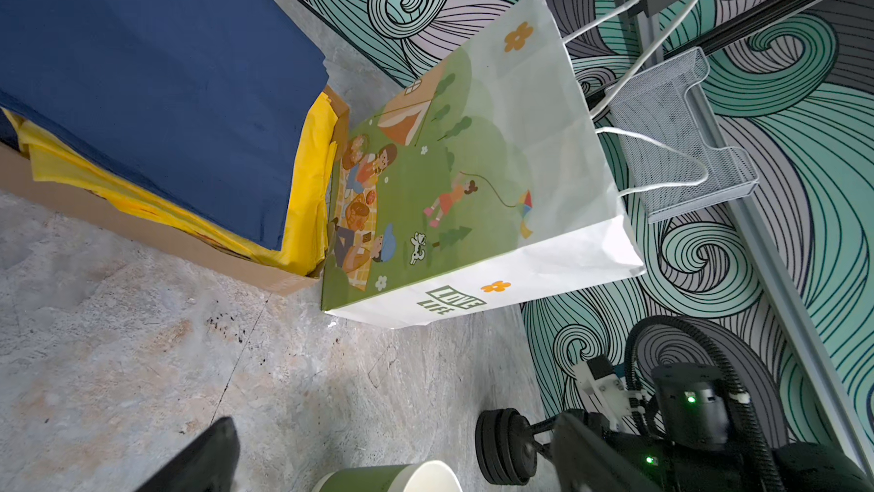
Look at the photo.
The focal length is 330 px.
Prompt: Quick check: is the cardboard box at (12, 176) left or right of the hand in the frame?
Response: left

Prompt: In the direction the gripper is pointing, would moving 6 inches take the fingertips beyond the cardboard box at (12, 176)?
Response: yes

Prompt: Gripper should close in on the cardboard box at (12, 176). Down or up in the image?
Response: up

